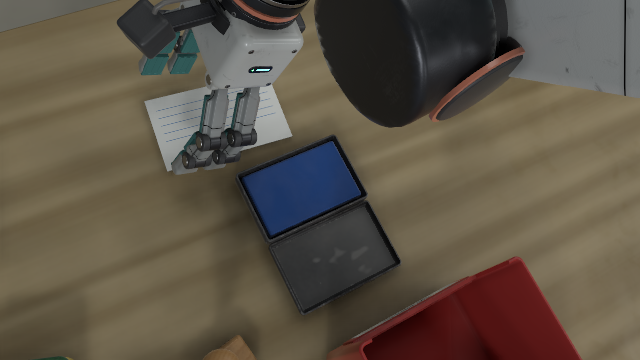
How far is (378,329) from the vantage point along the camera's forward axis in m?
0.441

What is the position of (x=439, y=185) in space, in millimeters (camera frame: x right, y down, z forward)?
(124, 6, 575)

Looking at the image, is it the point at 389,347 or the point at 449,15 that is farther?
the point at 389,347

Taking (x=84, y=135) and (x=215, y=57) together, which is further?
(x=84, y=135)

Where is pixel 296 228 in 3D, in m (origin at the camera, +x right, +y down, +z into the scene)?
(-0.022, 0.045, 0.510)

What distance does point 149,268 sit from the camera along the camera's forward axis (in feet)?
1.597

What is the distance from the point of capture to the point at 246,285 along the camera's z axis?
1.638 ft

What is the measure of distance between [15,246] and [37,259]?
2.2 centimetres

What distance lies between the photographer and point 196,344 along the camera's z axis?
47.4 cm

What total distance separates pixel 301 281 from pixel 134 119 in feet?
0.730

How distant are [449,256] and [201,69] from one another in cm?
31.4

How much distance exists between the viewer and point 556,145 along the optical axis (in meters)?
0.623

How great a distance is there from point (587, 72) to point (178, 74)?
1.356 feet

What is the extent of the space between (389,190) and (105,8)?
1.130 feet

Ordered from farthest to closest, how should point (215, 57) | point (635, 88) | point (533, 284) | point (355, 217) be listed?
point (355, 217)
point (533, 284)
point (215, 57)
point (635, 88)

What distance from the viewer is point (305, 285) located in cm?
50.7

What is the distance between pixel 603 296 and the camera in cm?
57.1

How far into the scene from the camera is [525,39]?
0.259 metres

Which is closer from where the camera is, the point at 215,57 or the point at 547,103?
the point at 215,57

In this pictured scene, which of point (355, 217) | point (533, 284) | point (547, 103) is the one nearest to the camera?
point (533, 284)

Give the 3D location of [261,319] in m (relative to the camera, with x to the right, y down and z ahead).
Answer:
(-0.052, 0.124, 0.492)

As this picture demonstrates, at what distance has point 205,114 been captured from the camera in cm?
41.7

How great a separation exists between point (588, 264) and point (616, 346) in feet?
0.276
